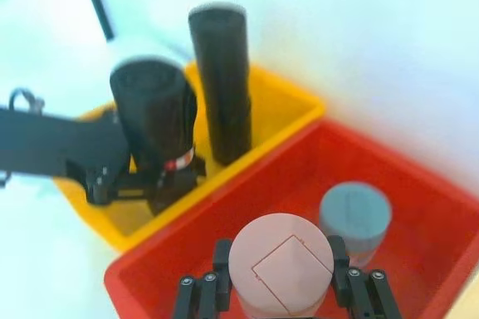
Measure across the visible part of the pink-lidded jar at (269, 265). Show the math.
True span ≈ 4.9 cm
Endpoints: (228, 267), (333, 263)
Span in the image = √((333 − 228)² + (267 − 263)²) = 105 px
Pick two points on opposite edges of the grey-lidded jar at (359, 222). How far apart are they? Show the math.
True span ≈ 5.0 cm
Endpoints: (323, 197), (382, 238)
Span in the image = √((382 − 323)² + (238 − 197)²) = 72 px
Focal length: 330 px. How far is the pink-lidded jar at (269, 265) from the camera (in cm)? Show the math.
Depth = focal length × true span / span in the image = 330 × 4.9 / 105 = 15.4 cm
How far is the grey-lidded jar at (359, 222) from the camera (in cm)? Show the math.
Depth = focal length × true span / span in the image = 330 × 5.0 / 72 = 22.9 cm
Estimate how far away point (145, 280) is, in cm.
24.0
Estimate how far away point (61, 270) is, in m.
0.298
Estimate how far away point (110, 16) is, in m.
0.739
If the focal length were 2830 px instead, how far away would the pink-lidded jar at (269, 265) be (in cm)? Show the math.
Depth = focal length × true span / span in the image = 2830 × 4.9 / 105 = 132.1 cm
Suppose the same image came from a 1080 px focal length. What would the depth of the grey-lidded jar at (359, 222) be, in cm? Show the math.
Depth = focal length × true span / span in the image = 1080 × 5.0 / 72 = 75.0 cm
